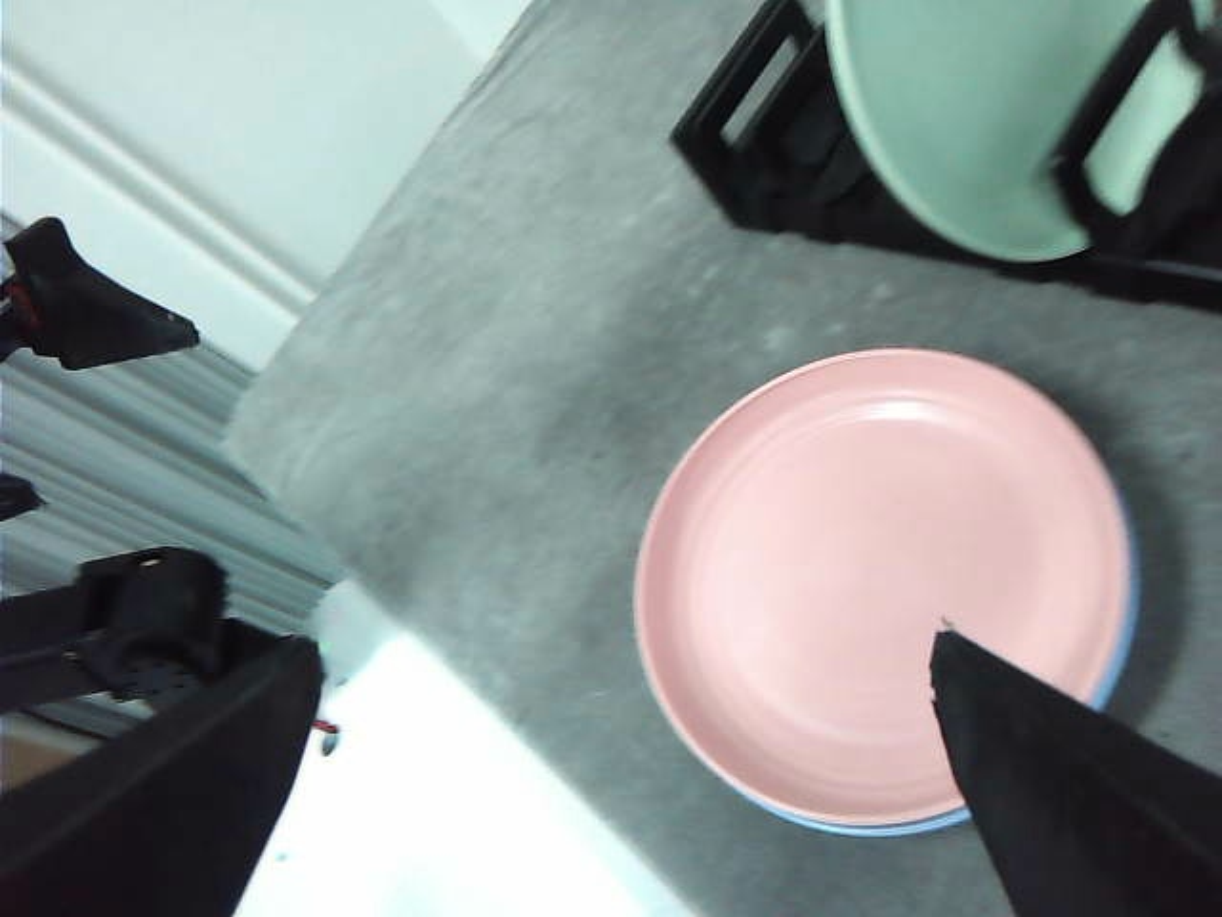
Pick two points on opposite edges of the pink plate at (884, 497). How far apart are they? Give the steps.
True size ≈ 20.1 cm
Edge pixels: (681, 736), (1074, 426)
Size in the image = √((1074 - 681)² + (736 - 426)²) = 501 px
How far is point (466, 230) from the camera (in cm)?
76.5
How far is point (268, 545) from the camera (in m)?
1.699
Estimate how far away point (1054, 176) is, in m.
0.345
